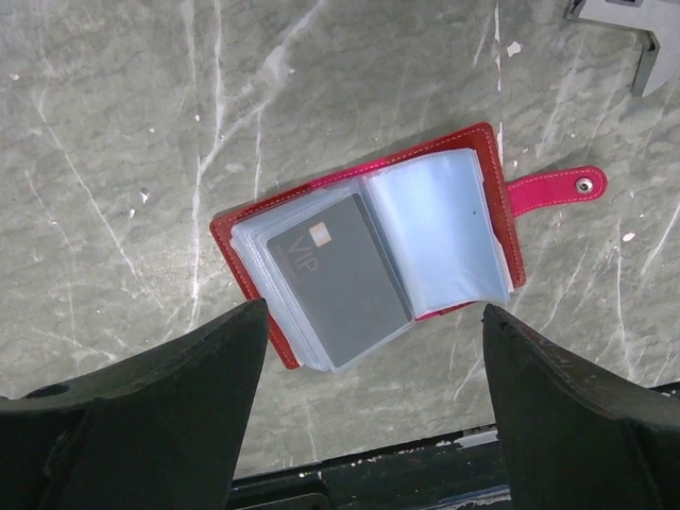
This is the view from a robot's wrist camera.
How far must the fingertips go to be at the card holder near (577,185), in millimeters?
The gap is 166 millimeters.

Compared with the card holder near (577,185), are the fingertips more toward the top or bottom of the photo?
The fingertips are nearer the bottom of the photo than the card holder near (577,185).

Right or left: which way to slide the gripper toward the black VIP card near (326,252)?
That's left.

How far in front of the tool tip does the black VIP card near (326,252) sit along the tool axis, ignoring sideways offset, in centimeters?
About 7.1 centimeters.

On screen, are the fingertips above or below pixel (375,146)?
In the photo, the fingertips are below pixel (375,146).

